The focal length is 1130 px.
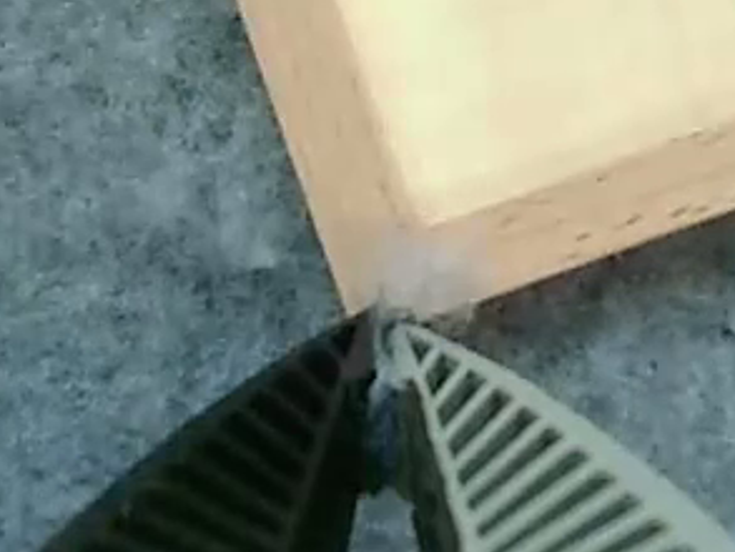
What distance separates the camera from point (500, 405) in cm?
10.8

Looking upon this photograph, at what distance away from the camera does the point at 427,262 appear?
0.125m

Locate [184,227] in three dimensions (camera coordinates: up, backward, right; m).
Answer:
(0.006, -0.137, -0.022)

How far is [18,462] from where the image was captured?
14.1 centimetres

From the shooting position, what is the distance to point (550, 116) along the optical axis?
12.8cm

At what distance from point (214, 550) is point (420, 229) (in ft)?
0.153

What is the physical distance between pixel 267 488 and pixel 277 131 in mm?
49

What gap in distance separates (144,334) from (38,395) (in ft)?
0.048

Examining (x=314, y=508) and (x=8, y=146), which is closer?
(x=314, y=508)

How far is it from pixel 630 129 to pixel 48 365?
74mm

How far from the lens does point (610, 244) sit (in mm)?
122

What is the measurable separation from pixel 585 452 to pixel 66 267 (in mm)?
70

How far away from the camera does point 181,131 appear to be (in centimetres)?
13.7

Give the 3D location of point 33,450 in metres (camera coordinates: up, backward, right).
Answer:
(-0.020, -0.140, -0.039)

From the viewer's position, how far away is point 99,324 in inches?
5.46

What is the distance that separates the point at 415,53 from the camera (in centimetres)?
13.0

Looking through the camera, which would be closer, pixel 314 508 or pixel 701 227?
pixel 314 508

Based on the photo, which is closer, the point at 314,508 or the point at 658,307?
the point at 314,508

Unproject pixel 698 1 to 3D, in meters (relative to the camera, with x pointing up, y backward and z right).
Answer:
(0.031, -0.125, 0.038)

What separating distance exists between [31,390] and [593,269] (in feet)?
0.224

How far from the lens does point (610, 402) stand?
0.130 meters
